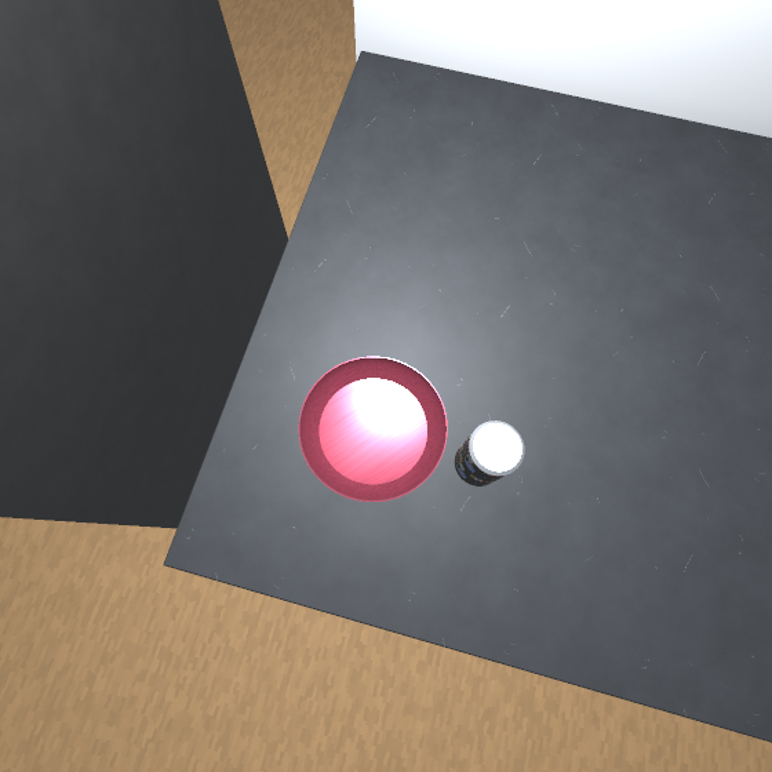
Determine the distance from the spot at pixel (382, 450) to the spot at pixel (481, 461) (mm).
~169 millimetres
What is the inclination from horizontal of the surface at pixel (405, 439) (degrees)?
~0°
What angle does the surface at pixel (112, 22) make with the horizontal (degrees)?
~90°
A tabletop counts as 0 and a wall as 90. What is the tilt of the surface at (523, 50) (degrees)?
~90°
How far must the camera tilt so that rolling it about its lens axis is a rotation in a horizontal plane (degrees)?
~18°
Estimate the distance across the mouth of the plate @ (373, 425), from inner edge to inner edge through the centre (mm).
~204 millimetres
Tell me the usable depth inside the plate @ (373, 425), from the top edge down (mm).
~24 millimetres
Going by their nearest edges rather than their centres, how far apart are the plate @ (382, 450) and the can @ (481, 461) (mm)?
~18 millimetres
